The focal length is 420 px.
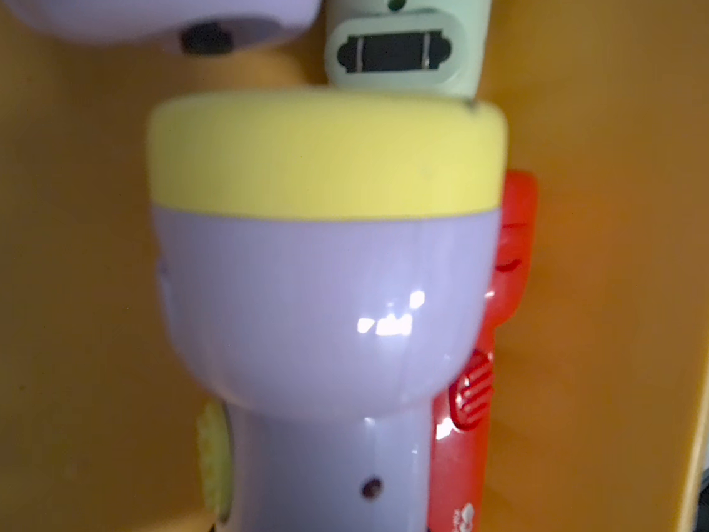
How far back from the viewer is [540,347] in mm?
114

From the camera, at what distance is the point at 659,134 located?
9.3cm

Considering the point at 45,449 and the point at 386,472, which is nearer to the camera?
the point at 386,472

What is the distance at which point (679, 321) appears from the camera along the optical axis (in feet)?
0.306

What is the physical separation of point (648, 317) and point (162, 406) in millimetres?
112

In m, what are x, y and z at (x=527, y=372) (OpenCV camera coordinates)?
(0.046, 0.027, 0.117)

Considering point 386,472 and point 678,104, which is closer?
point 386,472

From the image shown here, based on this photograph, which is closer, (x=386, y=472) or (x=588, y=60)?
(x=386, y=472)

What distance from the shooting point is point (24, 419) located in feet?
0.269

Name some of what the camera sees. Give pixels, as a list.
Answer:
- lilac flashlight (317, 307)

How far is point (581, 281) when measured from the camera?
106mm

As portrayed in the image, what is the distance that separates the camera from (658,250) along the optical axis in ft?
0.312

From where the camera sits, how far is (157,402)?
3.80 inches

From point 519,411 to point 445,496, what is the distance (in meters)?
0.033

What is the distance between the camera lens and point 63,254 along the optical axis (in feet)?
0.269

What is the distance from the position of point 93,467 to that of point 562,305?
0.118 meters

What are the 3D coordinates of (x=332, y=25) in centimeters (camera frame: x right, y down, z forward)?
(-0.5, -4.6, 8.9)
